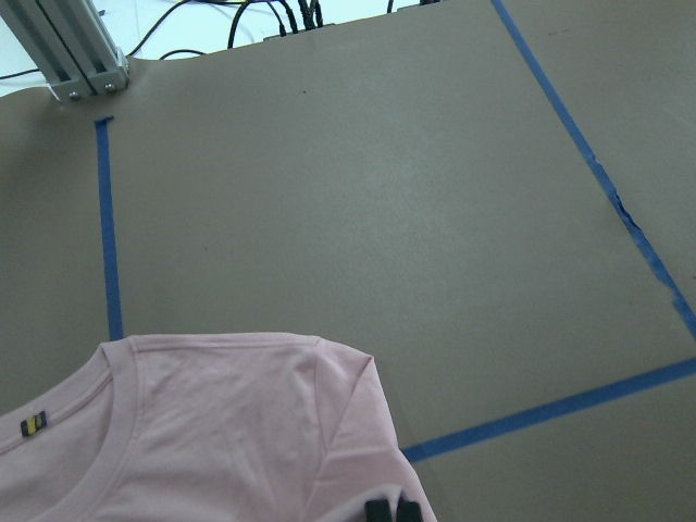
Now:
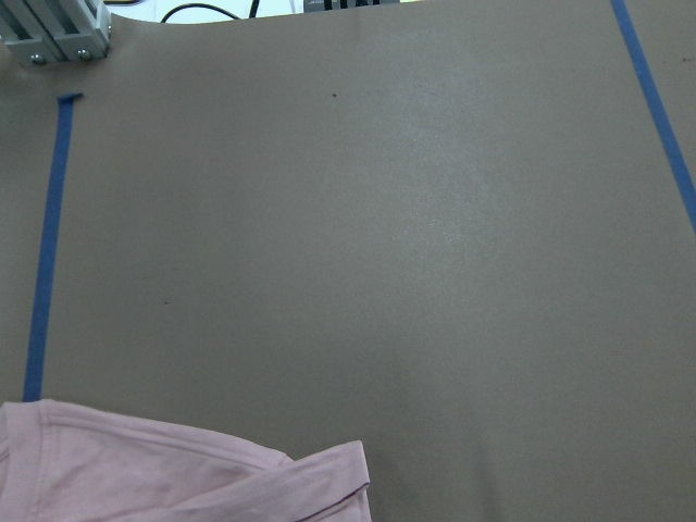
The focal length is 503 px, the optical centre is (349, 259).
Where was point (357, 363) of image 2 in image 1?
[359, 268]
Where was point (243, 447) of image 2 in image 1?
[288, 337]
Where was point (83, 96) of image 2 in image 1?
[113, 118]
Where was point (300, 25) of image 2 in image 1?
[268, 48]
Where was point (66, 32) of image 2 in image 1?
[97, 71]
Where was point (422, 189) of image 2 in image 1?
[382, 146]
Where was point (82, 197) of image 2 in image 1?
[126, 191]
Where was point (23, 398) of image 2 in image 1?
[113, 336]
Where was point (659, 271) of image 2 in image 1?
[557, 173]
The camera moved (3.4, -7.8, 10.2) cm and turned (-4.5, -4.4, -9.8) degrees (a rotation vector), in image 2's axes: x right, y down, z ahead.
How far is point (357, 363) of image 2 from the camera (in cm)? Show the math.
In image 1: (359, 268)
Lens distortion: small
Without the rotation = (359, 268) rotated by (4.5, 4.4, 9.8) degrees = (399, 233)
Parallax in y = 233 - 363 = -130 px
Pixels from centre = 233 - 259 = -26 px
Depth = (focal length * move down - pixels from centre * move ahead) / parallax = (503 * (-7.8) - (-26) * 10.2) / (-130) = (-3923.4 - (-265.2)) / (-130) = -3658.2 / (-130) = 28.1 cm
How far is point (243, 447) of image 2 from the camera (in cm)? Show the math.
In image 1: (288, 337)
Lens distortion: small
Without the rotation = (288, 337) rotated by (4.5, 4.4, 9.8) degrees = (318, 289)
Parallax in y = 289 - 447 = -158 px
Pixels from centre = 289 - 259 = 30 px
Depth = (focal length * move down - pixels from centre * move ahead) / parallax = (503 * (-7.8) - 30 * 10.2) / (-158) = (-3923.4 - 306) / (-158) = -4229.4 / (-158) = 26.8 cm
